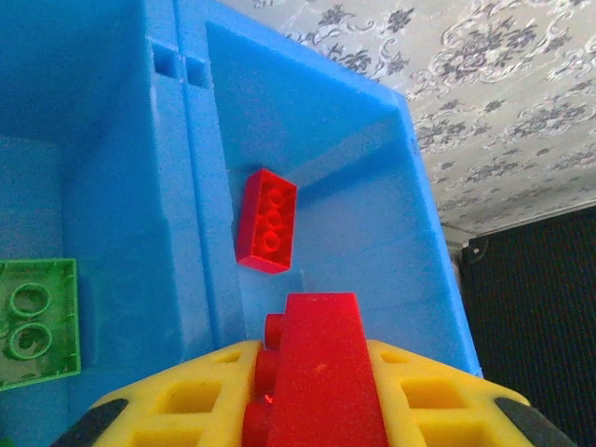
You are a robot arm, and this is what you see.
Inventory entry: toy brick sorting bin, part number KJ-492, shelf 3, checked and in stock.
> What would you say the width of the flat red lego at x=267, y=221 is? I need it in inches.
1.4
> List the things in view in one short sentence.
There are two red toy bricks, a green brick, blue plastic compartments, yellow gripper fingers, a floral-patterned surface and a black textured panel.
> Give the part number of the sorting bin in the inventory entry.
KJ-492
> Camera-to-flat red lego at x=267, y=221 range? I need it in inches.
9.3
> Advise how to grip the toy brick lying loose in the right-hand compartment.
Pinch it gently by opposite sides
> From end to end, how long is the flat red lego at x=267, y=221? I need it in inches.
2.6
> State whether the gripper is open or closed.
Closed on a red brick
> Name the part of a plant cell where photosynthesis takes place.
The chloroplast
